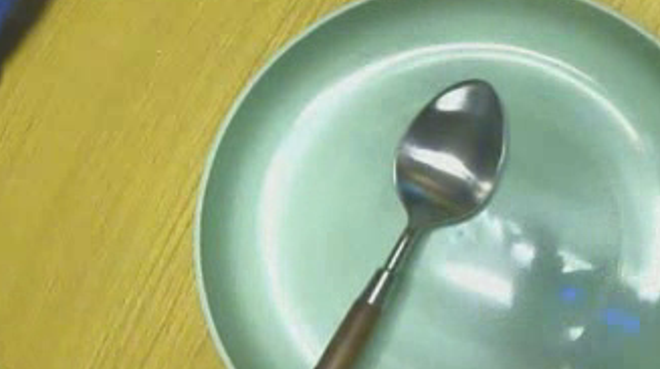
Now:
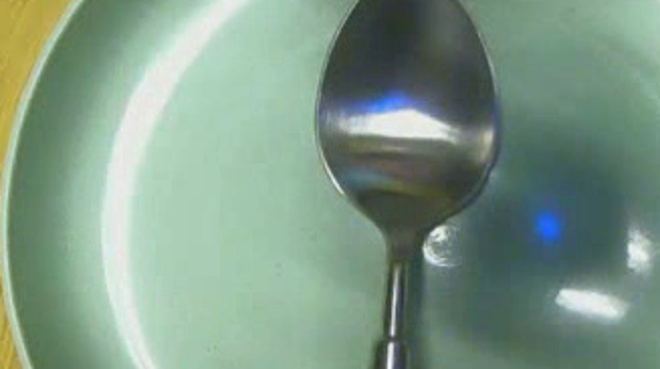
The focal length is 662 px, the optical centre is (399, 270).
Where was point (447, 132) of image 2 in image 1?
[467, 174]
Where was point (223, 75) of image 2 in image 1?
[339, 137]
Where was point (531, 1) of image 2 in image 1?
[523, 100]
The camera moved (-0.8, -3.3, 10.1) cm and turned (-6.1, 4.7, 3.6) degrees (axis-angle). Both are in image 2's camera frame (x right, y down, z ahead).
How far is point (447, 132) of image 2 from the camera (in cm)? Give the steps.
Match in image 1: (467, 174)
Lens distortion: too large to triangulate
Depth by eye ≈ 13.2 cm
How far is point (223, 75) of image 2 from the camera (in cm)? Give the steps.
Match in image 1: (339, 137)
Lens distortion: too large to triangulate
Depth by eye ≈ 14.5 cm
